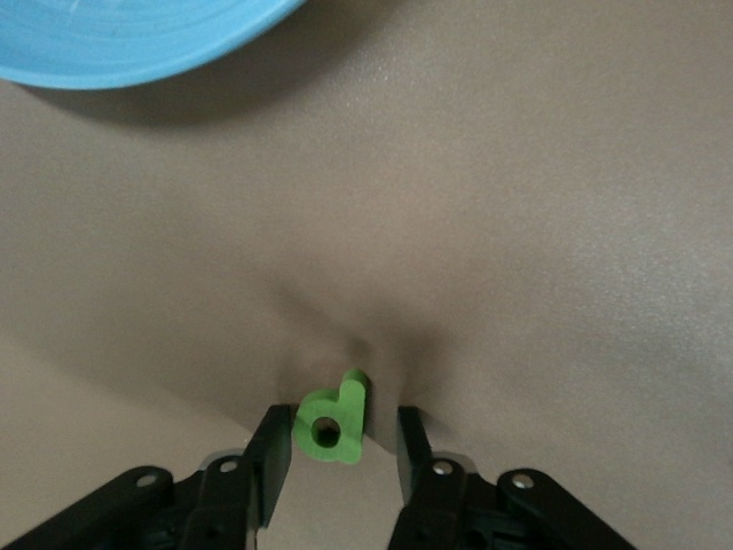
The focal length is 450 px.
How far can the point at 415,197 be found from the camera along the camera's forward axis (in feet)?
0.441

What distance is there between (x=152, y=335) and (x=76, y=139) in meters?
0.069

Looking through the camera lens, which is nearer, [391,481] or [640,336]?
[640,336]

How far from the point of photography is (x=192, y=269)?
14.9 centimetres

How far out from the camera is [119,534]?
97 millimetres

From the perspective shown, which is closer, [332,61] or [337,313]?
[332,61]

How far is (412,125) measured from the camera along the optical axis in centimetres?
12.9

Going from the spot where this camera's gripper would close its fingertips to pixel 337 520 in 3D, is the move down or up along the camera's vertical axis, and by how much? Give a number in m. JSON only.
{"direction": "down", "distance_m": 0.029}

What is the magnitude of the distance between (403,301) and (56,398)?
0.455 ft

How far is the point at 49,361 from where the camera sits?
0.165 m

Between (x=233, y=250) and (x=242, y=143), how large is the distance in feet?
0.111

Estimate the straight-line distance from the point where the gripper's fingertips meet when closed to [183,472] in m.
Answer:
0.063

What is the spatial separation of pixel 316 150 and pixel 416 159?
0.030 metres

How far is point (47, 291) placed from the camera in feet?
0.516

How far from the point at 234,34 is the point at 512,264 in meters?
0.098

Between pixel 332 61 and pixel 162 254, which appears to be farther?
pixel 162 254

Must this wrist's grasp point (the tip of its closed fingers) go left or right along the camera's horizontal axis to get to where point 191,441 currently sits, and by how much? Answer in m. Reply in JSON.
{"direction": "left", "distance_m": 0.057}

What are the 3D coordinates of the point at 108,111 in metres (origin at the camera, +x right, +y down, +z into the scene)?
(-0.082, -0.053, 0.138)

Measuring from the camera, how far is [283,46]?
4.99 inches

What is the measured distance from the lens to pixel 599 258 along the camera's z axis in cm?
13.3

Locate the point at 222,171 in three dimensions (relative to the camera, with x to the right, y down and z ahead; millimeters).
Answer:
(-46, -34, 139)

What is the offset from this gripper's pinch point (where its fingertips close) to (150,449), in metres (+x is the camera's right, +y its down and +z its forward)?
(-0.074, 0.003, 0.005)

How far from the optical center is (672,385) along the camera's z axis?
0.140 meters

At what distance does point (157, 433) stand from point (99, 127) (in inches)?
4.34

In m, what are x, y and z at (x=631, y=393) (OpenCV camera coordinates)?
(0.084, 0.037, 0.142)
